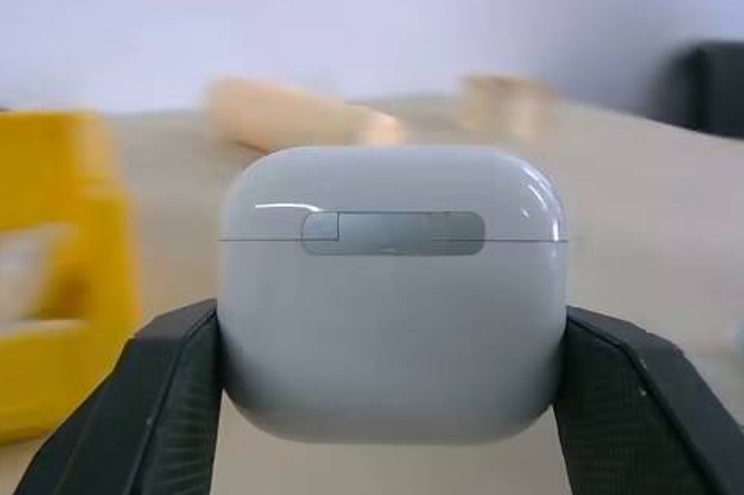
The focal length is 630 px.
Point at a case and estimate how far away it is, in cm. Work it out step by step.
Pixel: (393, 290)
Edges: (218, 294), (565, 294)
Size in pixels = 565 - 218 = 347 px
Real size: about 5.1 cm
Depth = focal length * real size / size in pixels = 630 * 5.1 / 347 = 9.3 cm
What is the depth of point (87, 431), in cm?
6.6
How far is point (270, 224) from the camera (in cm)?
9.0
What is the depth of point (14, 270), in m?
0.262
